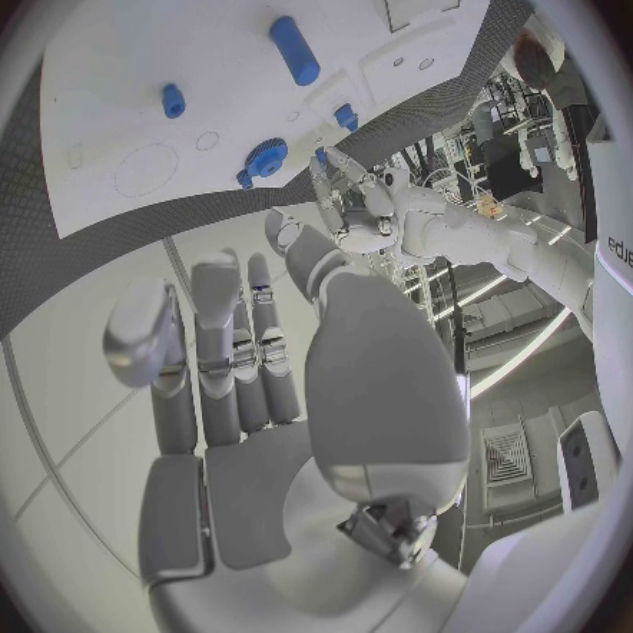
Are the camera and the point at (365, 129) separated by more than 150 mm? Yes.
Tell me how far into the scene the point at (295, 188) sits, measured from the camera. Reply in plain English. Measured from the camera, the point at (295, 188) is 455 mm away.
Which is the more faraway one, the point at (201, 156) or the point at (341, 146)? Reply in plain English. Of the point at (201, 156) and the point at (341, 146), the more remote from the camera is the point at (341, 146).
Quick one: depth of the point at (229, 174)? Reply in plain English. The range from the camera to the point at (229, 174) is 217 mm.
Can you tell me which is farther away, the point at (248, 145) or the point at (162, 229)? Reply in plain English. Of the point at (248, 145) and the point at (162, 229), the one farther from the camera is the point at (162, 229).
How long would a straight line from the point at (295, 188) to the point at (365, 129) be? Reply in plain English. A straight line from the point at (295, 188) to the point at (365, 129) would be 220 mm long.
